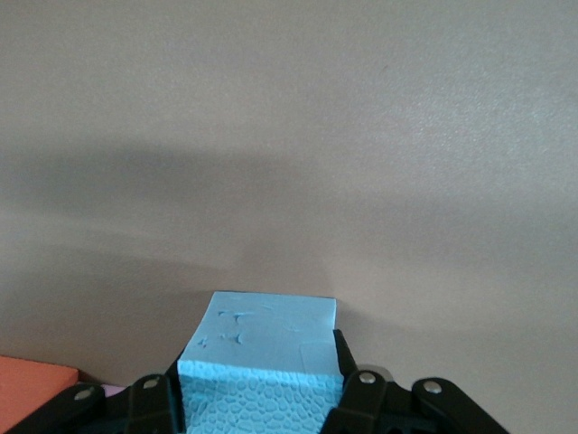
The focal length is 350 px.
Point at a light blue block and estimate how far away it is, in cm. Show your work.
Pixel: (259, 370)
Endpoints: (178, 363), (337, 363)
Size in pixels = 337 - 178 = 159 px
Actual size: about 5.3 cm
Depth = focal length * actual size / size in pixels = 350 * 5.3 / 159 = 11.7 cm
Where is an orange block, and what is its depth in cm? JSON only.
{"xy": [29, 383], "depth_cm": 17.6}
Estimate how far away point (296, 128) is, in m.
0.156
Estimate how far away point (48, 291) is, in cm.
17.9
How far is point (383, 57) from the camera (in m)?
0.149
